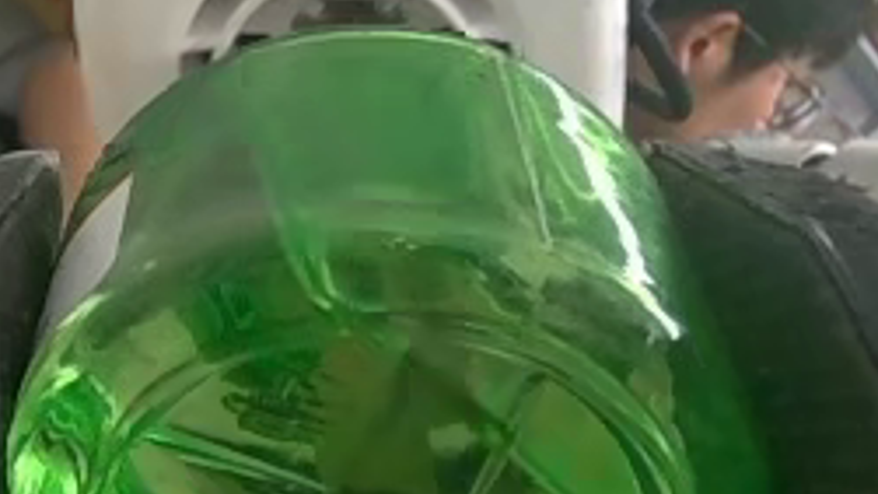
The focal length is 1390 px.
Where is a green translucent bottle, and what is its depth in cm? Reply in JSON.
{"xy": [386, 464], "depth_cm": 7.9}
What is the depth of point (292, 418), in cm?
7.9
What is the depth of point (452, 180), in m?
0.080
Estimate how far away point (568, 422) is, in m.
0.076
